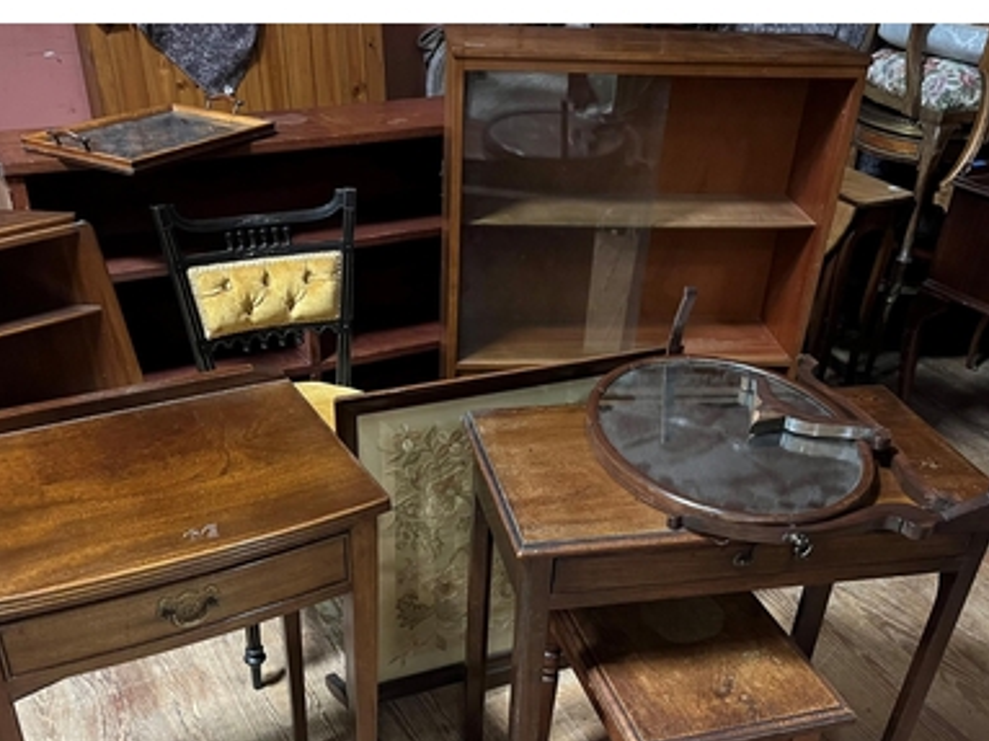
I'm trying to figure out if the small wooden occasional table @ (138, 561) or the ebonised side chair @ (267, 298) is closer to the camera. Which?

small wooden occasional table

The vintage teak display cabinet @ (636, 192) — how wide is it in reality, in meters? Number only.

0.8

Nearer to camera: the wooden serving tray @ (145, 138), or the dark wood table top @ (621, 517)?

dark wood table top

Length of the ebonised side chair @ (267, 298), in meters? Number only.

0.8

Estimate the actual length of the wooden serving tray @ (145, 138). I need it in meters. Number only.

0.5

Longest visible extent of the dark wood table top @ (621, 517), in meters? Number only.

0.6

